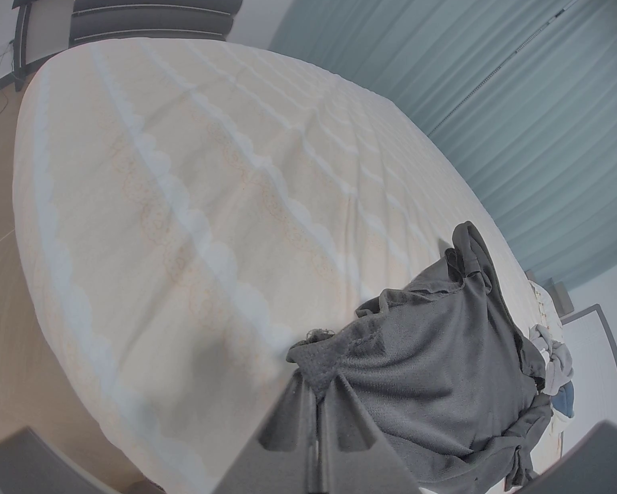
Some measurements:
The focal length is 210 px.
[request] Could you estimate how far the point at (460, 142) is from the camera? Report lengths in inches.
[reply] Maybe 44.2 in.
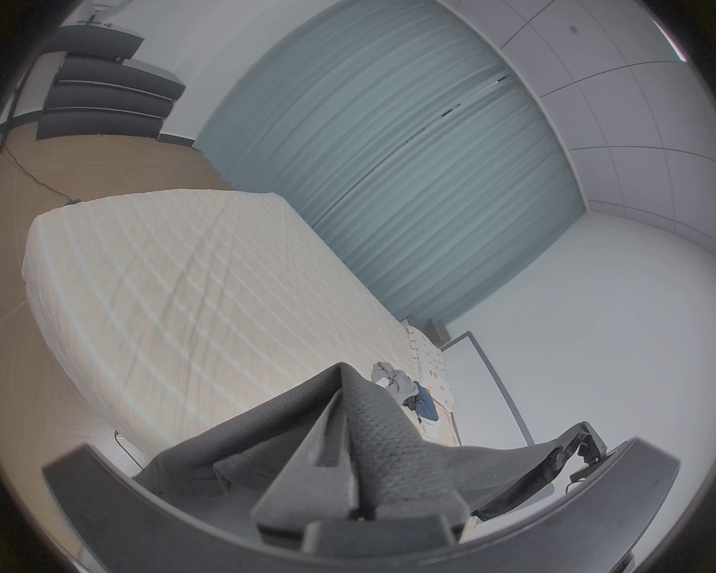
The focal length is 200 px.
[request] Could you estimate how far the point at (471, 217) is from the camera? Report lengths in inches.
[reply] Maybe 62.6 in.
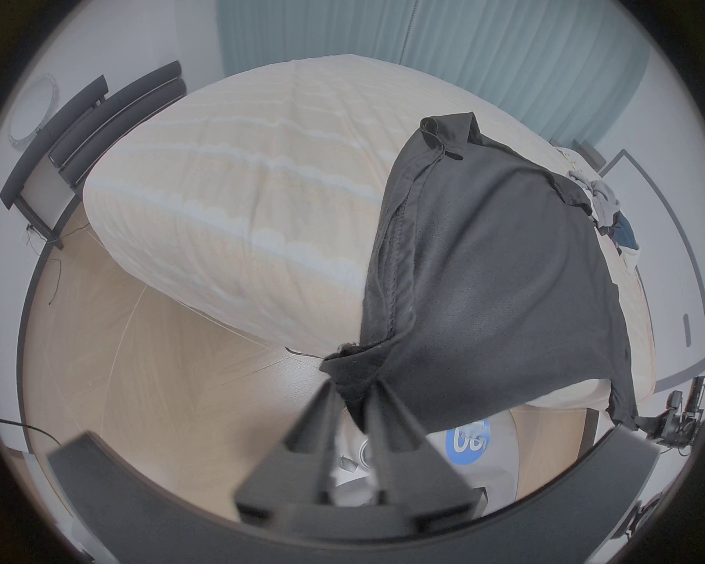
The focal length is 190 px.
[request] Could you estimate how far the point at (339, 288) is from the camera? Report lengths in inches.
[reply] Maybe 4.9 in.
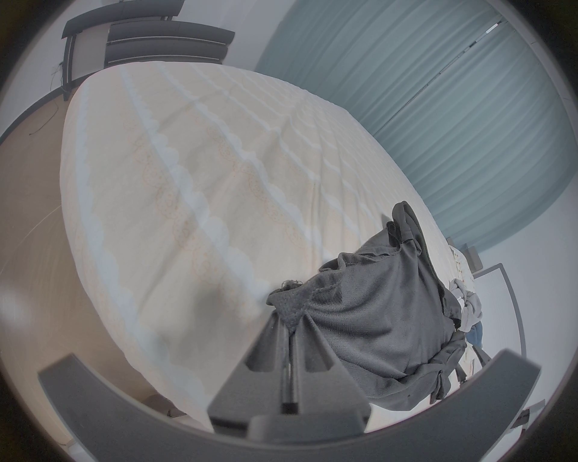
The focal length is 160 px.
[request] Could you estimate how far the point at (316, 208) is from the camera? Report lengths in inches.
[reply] Maybe 6.9 in.
